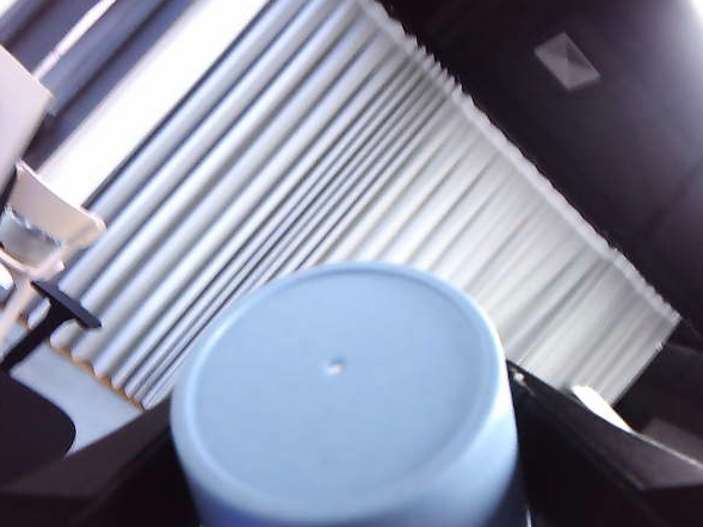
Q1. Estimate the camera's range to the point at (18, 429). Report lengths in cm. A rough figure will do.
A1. Around 168 cm.

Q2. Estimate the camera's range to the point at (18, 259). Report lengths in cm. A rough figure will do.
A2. Around 242 cm.

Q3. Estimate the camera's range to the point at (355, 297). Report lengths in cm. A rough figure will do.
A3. Around 10 cm.

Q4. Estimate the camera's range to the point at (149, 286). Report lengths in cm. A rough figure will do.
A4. Around 322 cm.

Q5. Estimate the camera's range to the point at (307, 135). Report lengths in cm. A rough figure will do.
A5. Around 325 cm.

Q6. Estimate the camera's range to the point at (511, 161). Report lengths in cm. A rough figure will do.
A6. Around 347 cm.

